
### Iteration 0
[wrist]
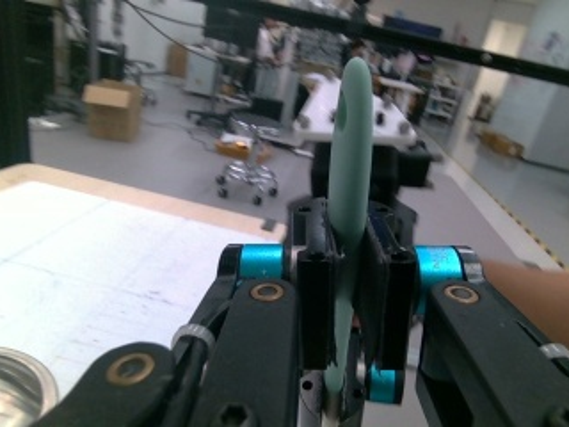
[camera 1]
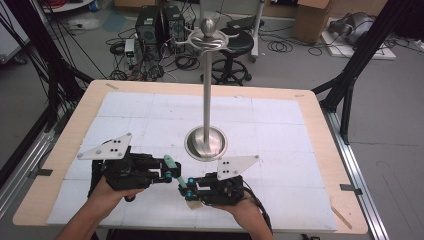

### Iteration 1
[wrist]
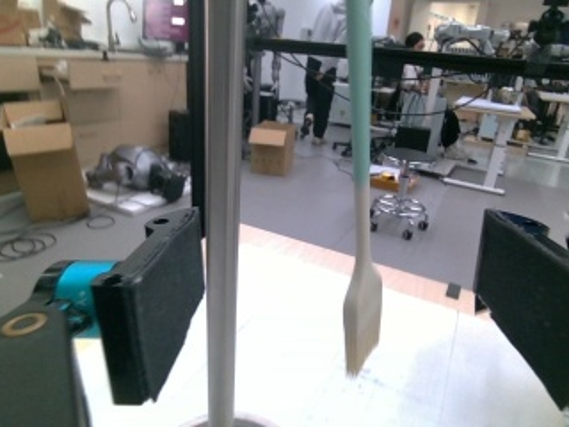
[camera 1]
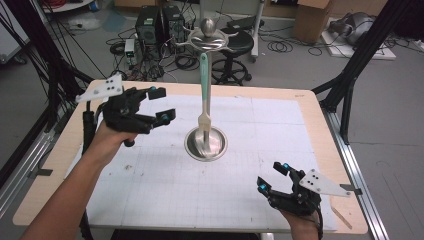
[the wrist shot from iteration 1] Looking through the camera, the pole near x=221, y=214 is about 20.8 cm away.
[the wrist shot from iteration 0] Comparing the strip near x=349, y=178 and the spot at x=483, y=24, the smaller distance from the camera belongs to the strip near x=349, y=178.
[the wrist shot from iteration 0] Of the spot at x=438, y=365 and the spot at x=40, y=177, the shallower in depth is the spot at x=438, y=365.
